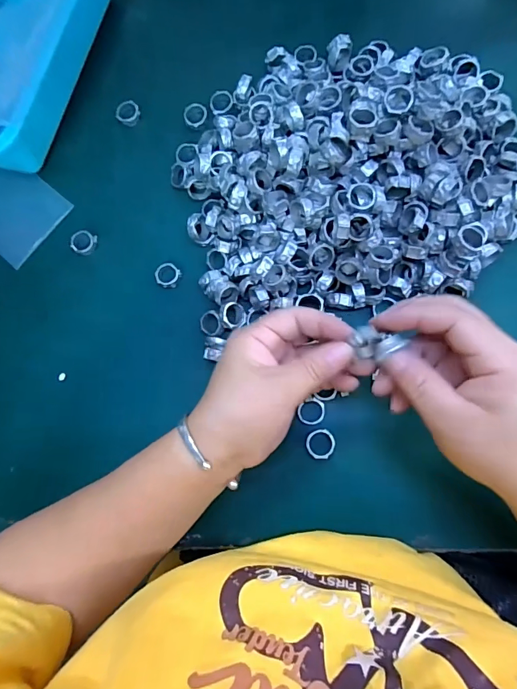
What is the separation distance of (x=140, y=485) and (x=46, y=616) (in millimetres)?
79

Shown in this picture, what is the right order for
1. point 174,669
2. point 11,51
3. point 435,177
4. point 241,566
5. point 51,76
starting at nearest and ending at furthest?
point 174,669 < point 241,566 < point 435,177 < point 51,76 < point 11,51

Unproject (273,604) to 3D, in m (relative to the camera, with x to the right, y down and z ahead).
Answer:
(0.007, 0.126, 0.200)

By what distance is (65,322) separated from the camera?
375 millimetres

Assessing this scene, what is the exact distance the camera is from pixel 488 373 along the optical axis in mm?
213

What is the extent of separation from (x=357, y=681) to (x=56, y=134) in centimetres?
47.8

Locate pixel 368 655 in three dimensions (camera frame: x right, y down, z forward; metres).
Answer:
(0.051, 0.142, 0.189)

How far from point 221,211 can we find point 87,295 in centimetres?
14.5

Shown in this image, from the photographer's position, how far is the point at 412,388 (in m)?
0.229

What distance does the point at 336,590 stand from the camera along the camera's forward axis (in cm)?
21.7

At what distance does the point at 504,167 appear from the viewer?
1.121 ft

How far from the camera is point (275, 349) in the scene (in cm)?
26.5

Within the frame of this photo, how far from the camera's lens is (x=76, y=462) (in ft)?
1.157

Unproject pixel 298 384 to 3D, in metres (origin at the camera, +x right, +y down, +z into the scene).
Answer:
(0.024, 0.024, 0.244)

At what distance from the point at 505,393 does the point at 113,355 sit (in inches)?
11.72

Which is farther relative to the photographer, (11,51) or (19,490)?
(11,51)

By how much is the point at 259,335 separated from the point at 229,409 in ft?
0.164

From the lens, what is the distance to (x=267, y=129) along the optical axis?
13.10 inches

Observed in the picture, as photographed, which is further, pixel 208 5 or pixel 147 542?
pixel 208 5

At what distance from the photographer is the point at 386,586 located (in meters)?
0.228

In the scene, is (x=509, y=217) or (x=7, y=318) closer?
(x=509, y=217)

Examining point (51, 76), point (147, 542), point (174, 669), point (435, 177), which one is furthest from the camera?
point (51, 76)

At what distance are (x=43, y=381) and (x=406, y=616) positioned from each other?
1.076 feet
